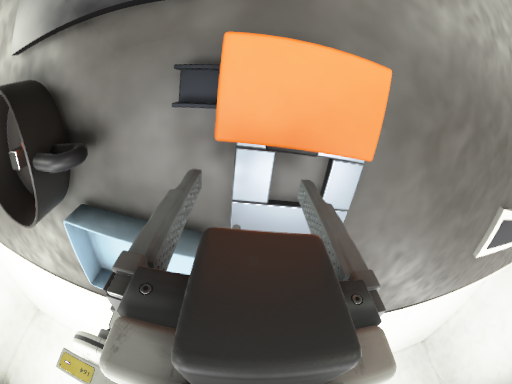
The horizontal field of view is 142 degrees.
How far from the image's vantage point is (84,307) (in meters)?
2.120

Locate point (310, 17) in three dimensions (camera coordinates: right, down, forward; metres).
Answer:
(0.049, -0.156, 0.134)

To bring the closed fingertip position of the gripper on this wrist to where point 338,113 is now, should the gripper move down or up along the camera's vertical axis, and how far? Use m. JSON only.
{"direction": "up", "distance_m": 0.028}

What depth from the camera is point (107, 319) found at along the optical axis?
2.208 m

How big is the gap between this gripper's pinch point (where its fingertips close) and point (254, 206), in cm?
4.7

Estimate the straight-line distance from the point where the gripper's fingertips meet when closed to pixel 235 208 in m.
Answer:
0.052

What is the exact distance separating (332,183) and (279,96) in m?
0.140

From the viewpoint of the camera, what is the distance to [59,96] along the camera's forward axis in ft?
0.493

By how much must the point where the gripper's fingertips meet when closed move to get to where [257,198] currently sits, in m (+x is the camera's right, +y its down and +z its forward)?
(0.006, 0.013, 0.037)

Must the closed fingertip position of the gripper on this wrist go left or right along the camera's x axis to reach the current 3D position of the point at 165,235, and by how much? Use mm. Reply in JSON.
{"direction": "left", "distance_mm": 38}

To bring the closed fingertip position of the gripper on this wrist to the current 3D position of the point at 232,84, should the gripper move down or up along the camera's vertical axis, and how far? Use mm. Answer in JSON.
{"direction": "up", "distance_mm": 38}

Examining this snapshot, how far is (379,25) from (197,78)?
0.609 feet

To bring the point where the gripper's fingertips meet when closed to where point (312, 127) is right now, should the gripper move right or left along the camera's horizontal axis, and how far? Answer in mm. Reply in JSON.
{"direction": "right", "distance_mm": 29}

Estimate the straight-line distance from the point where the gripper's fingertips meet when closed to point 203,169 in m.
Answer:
0.062

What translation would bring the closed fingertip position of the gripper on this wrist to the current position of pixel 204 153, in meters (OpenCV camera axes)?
(-0.046, -0.031, 0.027)

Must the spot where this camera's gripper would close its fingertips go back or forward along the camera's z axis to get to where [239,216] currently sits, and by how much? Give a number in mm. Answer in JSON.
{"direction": "forward", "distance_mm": 47}

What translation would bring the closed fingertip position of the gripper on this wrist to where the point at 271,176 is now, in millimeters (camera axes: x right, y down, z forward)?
(19, -8, 27)

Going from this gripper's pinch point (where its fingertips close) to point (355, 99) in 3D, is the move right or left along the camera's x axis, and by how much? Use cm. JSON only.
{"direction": "right", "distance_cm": 4.9}

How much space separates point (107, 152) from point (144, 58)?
0.365ft

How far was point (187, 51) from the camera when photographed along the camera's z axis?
5.83 inches
